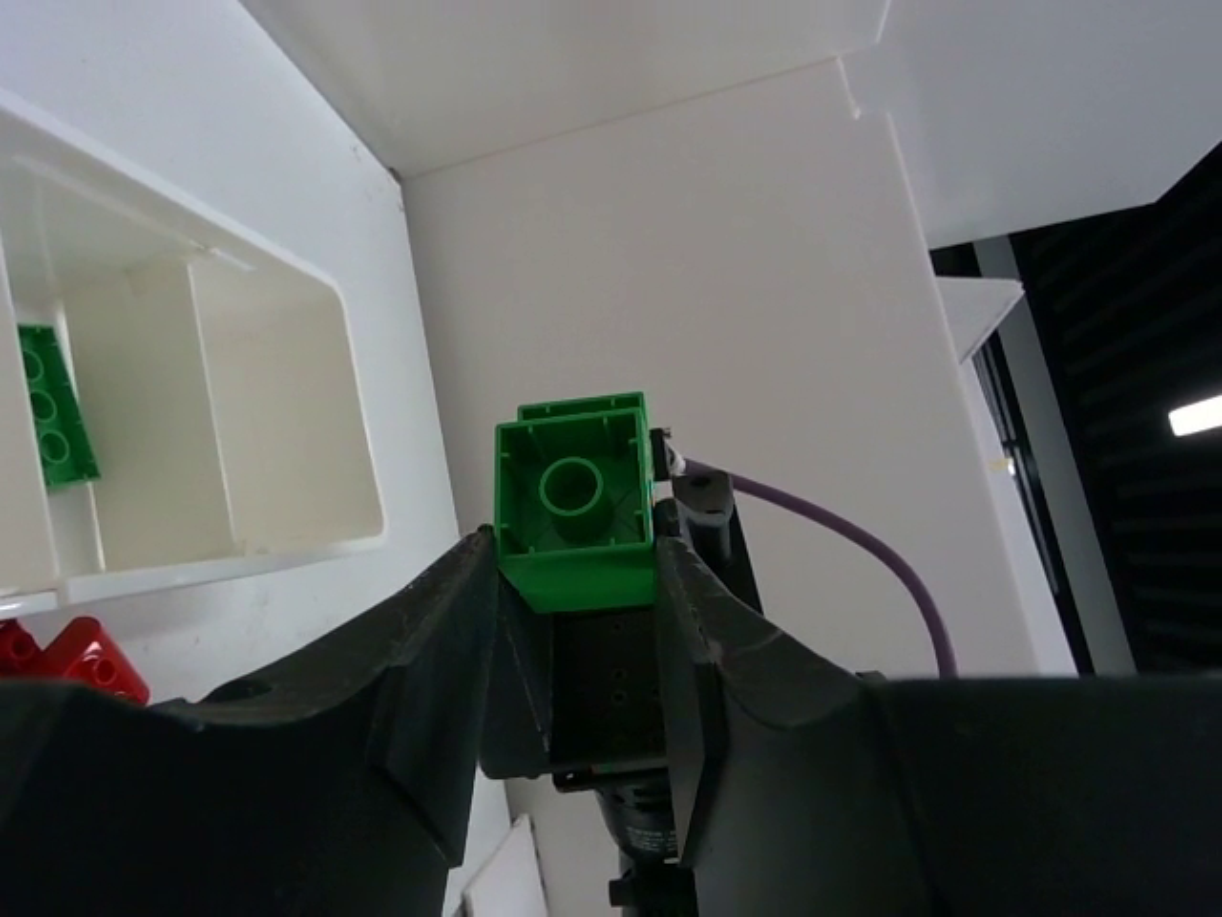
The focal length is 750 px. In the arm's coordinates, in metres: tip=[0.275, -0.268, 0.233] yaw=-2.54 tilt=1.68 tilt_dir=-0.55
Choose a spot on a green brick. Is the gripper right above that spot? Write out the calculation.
Green brick: at (568, 499)
Going straight down, the gripper lands at: (585, 550)
Offset right in the image ≈ -0.002 m
Offset up in the image ≈ 0.020 m
Image right, in the arm's axes = (cos(yaw), sin(yaw)) = (cos(-2.54), sin(-2.54)) = (-0.824, -0.566)
Image up, in the arm's axes = (-sin(yaw), cos(yaw)) = (0.566, -0.824)
Move = offset right × image right + offset up × image up = -0.002 × (-0.824, -0.566) + 0.020 × (0.566, -0.824) = (0.013, -0.015) m
Target = tip + move = (0.275, -0.268) + (0.013, -0.015) = (0.288, -0.283) m
Length of the move = √(0.013² + (-0.015)²) = 0.01985 m
Lined up (within 0.02 m)? 0.01985 < 0.02, so yes
